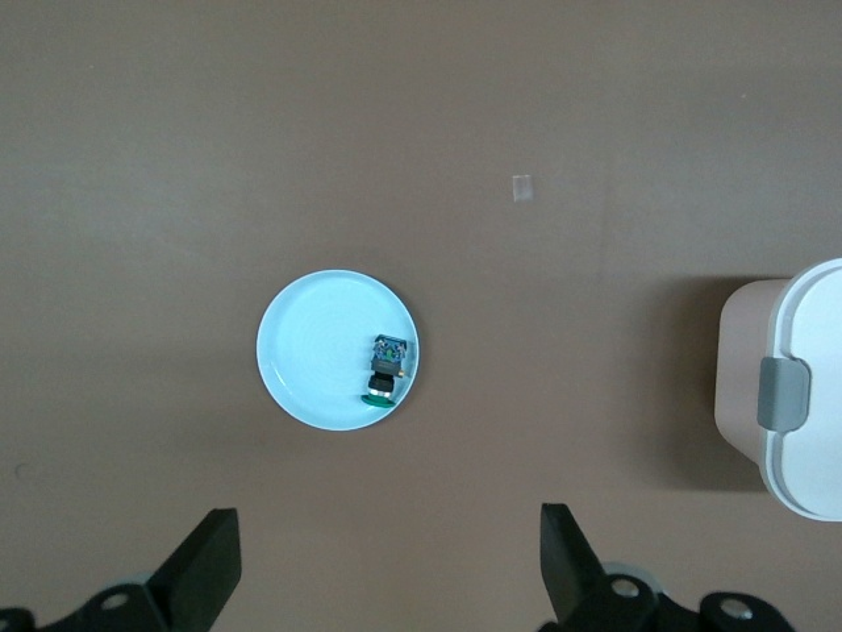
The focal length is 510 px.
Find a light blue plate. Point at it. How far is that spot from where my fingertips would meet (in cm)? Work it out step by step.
Where the fingertips would meet: at (393, 514), depth: about 16.4 cm
Light blue plate: at (322, 323), depth: about 58.9 cm
Ahead = object depth - fingertip depth = 58.9 - 16.4 = 42.5 cm
Right of the fingertips: about -10.7 cm
Down from the fingertips: about -6.1 cm
Distance = sqrt(ahead^2 + right^2 + down^2) = sqrt(42.5^2 + (-10.7)^2 + (-6.1)^2) = 44.2 cm
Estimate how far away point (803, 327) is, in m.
0.432
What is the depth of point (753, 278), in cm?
58.2
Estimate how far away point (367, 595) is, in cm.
62.5
